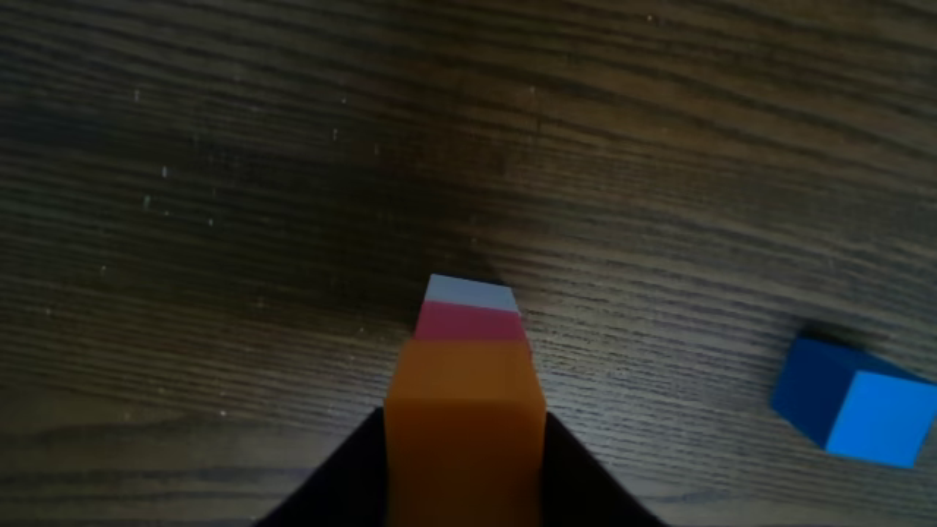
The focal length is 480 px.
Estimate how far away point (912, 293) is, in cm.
15.3
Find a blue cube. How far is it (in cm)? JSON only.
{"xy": [860, 404], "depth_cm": 13.2}
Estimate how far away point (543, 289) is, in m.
0.152
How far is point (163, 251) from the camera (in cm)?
15.0
